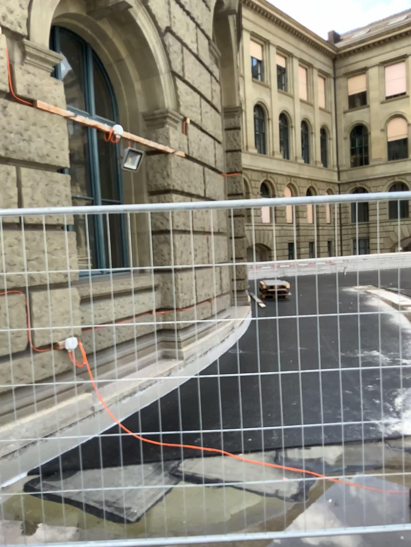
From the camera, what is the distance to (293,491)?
10.1ft

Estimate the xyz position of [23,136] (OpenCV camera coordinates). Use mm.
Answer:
(-1465, -1085, 3613)

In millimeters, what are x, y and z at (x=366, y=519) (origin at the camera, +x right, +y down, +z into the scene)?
(996, 1545, 2812)

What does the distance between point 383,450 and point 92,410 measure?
246 centimetres

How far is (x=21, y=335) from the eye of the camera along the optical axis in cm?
352

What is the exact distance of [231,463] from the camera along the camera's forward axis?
3.50m

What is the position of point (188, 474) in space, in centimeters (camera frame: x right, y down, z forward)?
(-14, 153, 340)

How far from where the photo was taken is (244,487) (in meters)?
3.18

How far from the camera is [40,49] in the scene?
3793mm

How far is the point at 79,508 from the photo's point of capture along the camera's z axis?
302 cm

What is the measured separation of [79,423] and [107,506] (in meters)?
1.05

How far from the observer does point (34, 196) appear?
12.3ft

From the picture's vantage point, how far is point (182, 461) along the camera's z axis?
11.8 feet

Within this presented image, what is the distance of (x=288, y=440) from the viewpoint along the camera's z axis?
3.78 metres

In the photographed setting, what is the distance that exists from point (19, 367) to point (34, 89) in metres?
2.27
